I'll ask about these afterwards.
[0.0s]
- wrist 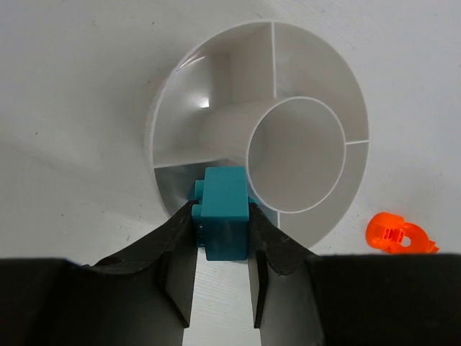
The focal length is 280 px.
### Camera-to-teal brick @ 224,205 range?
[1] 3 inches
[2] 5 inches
2

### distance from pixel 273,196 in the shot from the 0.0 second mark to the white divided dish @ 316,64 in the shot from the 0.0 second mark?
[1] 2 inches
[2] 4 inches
2

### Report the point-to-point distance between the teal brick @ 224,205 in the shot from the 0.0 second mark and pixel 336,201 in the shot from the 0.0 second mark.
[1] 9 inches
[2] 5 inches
2

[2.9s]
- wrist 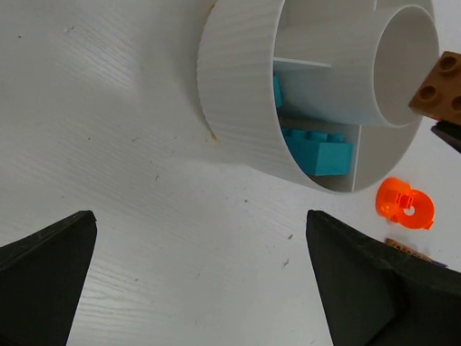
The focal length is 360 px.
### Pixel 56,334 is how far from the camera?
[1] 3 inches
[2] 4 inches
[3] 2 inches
2

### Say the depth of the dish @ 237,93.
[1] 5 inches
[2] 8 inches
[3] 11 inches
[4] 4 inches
2

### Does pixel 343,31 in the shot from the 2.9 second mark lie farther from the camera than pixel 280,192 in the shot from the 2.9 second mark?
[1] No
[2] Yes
1

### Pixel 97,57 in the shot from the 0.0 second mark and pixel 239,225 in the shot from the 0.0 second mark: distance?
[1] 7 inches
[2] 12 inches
1

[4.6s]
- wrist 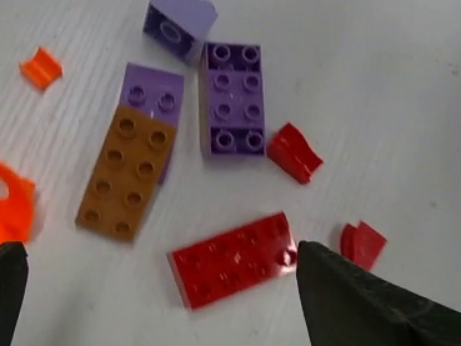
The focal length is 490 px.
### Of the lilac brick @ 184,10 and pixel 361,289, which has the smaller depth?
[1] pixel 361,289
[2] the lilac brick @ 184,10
1

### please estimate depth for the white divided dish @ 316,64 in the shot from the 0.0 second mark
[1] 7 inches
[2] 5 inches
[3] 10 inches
1

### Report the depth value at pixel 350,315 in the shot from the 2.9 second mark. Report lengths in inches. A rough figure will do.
4 inches.

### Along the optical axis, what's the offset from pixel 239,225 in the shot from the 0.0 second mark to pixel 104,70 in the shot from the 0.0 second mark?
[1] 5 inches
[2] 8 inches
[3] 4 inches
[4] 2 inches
3

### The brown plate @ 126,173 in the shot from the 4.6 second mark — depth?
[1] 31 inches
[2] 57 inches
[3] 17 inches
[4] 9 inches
4

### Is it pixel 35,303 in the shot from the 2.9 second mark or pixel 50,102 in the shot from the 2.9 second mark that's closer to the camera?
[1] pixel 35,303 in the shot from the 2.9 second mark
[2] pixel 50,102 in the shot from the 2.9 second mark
1

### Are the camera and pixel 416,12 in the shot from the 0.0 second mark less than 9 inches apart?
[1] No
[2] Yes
1

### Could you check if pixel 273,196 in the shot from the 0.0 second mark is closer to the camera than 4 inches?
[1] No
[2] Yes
1

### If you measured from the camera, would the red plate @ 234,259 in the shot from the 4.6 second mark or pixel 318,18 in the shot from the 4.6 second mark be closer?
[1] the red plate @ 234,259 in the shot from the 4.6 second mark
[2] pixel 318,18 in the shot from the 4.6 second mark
1

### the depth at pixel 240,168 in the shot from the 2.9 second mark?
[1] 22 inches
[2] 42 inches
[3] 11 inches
3

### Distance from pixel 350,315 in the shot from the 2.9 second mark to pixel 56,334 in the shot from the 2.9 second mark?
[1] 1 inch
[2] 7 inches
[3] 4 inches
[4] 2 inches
3

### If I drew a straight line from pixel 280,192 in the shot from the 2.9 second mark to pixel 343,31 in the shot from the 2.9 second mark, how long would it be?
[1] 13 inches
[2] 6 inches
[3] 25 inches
2

